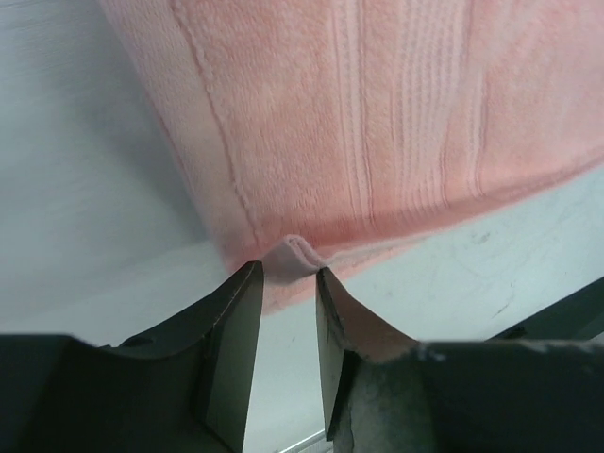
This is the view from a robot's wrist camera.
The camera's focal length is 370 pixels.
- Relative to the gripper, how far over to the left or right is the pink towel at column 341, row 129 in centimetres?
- Right: 2.1 cm
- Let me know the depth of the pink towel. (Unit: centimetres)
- Roughly 15.3 cm
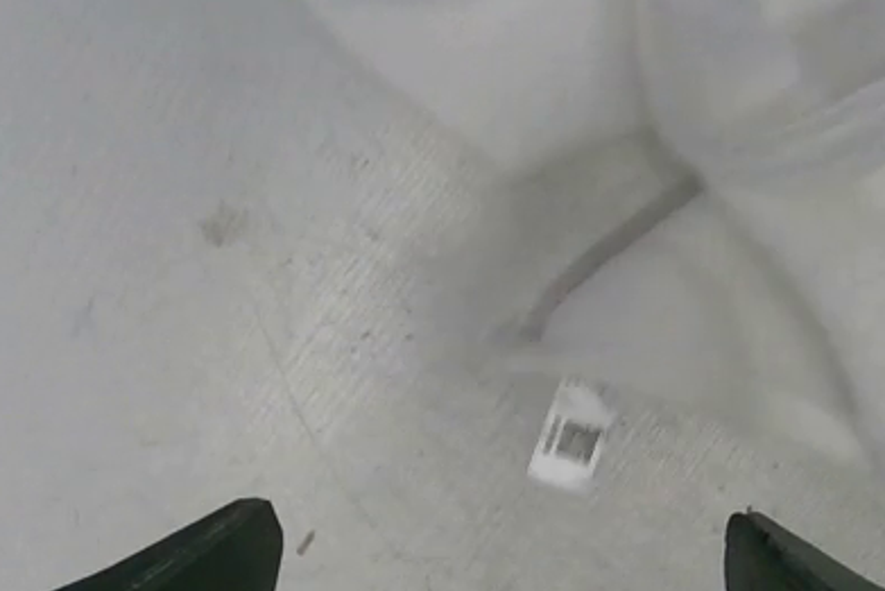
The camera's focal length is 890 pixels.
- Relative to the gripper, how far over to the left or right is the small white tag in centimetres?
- Right: 2.4 cm
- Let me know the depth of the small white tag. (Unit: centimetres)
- Roughly 35.8 cm
